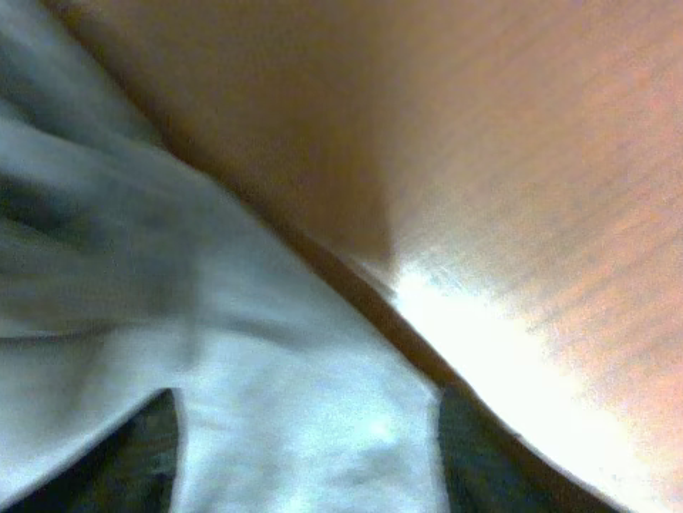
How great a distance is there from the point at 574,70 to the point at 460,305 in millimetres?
59

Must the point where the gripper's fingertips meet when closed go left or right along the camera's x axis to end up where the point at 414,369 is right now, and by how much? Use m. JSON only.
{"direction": "right", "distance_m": 0.027}

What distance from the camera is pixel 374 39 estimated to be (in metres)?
0.10

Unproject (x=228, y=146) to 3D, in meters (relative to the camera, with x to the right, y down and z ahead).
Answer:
(-0.026, -0.025, 0.104)

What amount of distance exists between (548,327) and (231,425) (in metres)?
0.09

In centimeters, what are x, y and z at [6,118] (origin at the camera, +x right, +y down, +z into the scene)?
(-7.7, -3.2, 9.9)

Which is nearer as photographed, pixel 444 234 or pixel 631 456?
pixel 444 234

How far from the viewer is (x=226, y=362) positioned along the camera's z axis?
0.12 m

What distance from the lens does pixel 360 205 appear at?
11.0cm

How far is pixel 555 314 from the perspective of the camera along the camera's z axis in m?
0.12

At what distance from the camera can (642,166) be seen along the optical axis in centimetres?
11.2

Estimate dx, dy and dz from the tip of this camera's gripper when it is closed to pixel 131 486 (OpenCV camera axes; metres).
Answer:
(-0.025, 0.002, -0.025)

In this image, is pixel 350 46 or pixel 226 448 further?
pixel 226 448

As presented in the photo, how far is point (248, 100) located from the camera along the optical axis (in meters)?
0.10

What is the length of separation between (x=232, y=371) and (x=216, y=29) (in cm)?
8.5

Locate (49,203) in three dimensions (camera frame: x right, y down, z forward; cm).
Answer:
(-7.2, -1.3, 10.7)

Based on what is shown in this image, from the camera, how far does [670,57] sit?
4.09 inches

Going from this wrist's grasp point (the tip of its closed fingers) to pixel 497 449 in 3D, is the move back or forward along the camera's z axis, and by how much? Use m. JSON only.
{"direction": "back", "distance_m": 0.023}

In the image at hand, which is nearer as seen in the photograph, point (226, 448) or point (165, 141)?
point (165, 141)

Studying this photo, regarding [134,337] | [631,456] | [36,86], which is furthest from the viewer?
[631,456]

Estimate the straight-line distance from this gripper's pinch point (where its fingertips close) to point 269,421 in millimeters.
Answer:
42

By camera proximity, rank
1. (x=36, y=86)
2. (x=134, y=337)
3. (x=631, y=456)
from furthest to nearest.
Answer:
1. (x=631, y=456)
2. (x=134, y=337)
3. (x=36, y=86)

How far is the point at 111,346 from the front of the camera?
0.398ft

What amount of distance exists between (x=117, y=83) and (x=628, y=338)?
0.14m

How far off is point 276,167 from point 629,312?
97 millimetres

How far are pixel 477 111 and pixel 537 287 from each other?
47mm

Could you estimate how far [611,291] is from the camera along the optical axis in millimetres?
122
